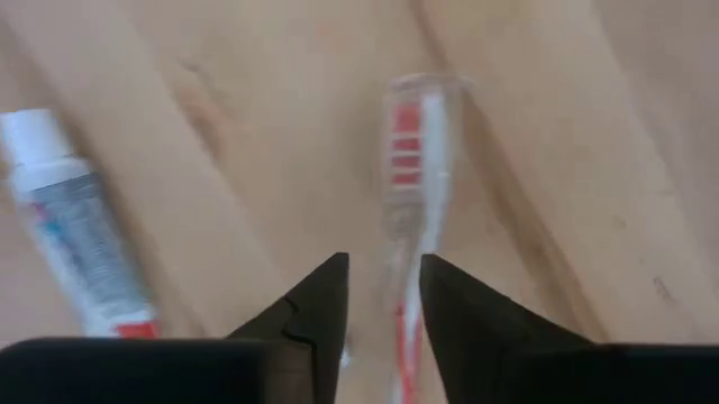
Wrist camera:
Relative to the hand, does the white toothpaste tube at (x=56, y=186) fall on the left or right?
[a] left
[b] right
a
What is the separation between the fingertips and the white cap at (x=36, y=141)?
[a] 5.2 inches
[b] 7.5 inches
a
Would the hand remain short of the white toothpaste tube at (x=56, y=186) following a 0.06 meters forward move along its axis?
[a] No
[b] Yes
a
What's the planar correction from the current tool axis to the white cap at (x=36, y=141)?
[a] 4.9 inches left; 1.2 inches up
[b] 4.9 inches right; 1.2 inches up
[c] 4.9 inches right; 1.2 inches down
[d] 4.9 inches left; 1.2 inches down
a
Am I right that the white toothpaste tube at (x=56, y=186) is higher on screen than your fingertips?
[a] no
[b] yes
b
